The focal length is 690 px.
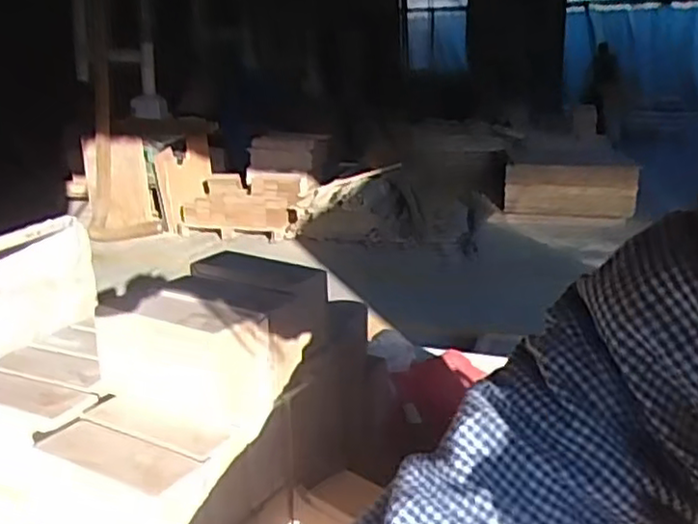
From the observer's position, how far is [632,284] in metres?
0.268

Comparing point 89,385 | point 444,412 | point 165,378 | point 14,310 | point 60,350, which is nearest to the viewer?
point 165,378

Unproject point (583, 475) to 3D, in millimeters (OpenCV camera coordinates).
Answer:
(89, 81, 263)

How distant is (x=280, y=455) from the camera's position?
54.9 centimetres

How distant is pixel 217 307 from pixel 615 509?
33.4cm

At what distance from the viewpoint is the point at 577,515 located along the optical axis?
10.46 inches

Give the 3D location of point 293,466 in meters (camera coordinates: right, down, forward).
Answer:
(-0.045, 0.168, 0.567)

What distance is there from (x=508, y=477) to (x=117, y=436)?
31.7 cm

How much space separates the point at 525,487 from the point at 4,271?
0.689m

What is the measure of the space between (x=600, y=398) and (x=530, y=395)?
0.027 metres

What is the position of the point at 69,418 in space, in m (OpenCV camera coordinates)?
(-0.210, 0.118, 0.521)

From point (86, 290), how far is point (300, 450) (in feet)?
1.406

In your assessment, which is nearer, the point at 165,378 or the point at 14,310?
the point at 165,378

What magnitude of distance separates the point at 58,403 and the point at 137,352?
83 millimetres

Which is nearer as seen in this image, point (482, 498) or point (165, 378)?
point (482, 498)

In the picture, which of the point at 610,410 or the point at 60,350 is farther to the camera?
the point at 60,350

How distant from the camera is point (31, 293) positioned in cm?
82.0

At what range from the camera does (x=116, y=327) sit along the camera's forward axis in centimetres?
51.7

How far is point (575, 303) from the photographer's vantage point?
0.296 metres

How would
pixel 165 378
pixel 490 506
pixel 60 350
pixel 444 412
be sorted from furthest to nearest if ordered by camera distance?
pixel 444 412, pixel 60 350, pixel 165 378, pixel 490 506

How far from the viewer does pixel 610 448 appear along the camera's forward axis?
26.0 centimetres

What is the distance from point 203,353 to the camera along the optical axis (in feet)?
1.611

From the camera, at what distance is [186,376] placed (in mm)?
500
